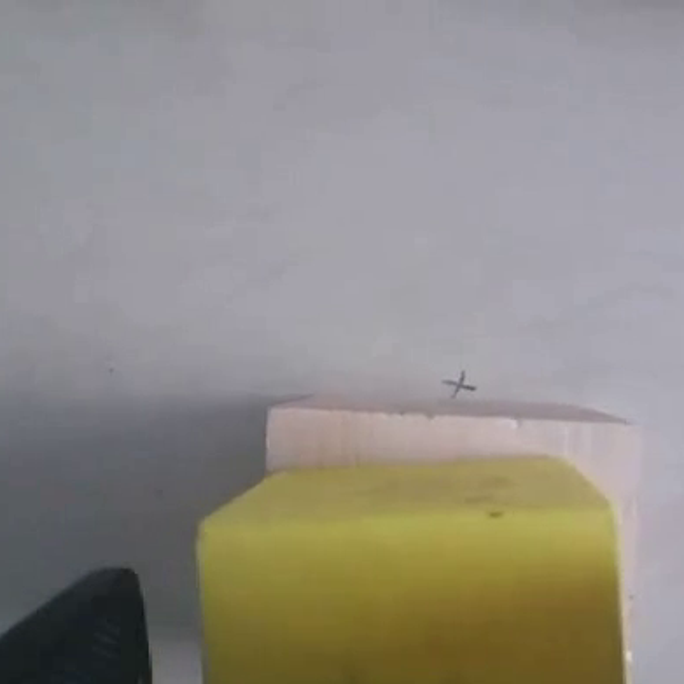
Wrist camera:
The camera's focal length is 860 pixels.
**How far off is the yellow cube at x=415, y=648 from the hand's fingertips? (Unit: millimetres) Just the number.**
5

